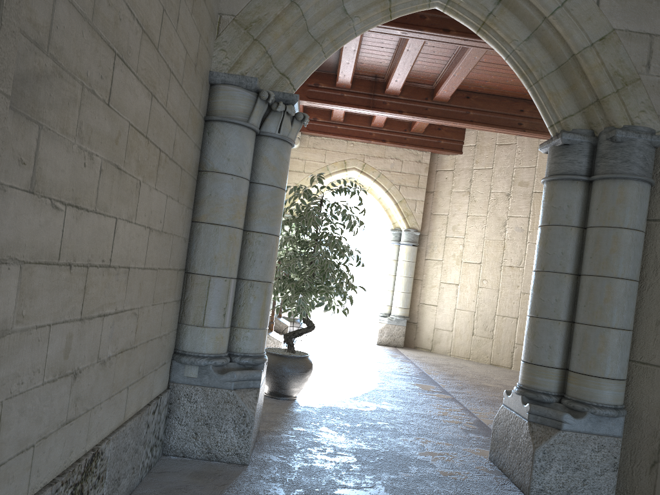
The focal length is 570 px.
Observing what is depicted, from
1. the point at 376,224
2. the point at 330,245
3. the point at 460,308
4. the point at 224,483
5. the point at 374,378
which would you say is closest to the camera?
the point at 224,483

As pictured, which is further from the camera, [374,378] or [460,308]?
[460,308]

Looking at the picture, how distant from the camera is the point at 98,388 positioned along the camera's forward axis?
1.65m

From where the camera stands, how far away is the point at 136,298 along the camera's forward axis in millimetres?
1912

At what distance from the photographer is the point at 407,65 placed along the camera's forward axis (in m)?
5.86

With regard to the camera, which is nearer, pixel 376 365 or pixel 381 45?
pixel 381 45

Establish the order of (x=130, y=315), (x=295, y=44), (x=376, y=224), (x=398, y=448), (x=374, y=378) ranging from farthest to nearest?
(x=376, y=224) → (x=374, y=378) → (x=398, y=448) → (x=295, y=44) → (x=130, y=315)

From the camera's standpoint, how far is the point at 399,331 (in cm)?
843

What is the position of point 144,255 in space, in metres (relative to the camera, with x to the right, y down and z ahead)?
(-0.63, -0.06, 1.93)

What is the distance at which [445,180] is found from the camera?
8.51 meters

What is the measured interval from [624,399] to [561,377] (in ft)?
1.01

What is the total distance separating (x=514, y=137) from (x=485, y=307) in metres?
2.37

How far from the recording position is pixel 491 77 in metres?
6.34

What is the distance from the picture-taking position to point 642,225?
265cm

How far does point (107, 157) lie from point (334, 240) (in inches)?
96.8

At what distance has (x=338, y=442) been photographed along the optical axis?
3.12 m

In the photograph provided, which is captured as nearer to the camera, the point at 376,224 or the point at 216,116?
the point at 216,116

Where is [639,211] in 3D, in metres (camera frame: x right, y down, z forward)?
(1.43, -0.29, 2.64)

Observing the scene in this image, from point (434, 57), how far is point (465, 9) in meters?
3.34

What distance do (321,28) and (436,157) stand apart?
6.15 m

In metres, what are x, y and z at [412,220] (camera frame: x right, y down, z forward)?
(1.22, -0.79, 8.47)

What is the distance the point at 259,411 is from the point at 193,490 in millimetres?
694

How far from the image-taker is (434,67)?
6276mm
